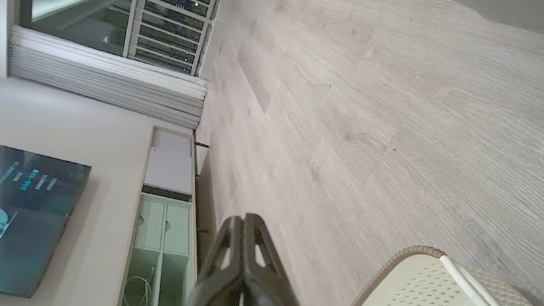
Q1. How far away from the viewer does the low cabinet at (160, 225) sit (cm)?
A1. 180

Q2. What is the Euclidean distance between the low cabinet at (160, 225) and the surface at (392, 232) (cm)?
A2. 141

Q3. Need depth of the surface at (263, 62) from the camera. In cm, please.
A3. 194

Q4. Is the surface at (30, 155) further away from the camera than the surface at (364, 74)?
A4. yes

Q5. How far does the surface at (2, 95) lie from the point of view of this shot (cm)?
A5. 281

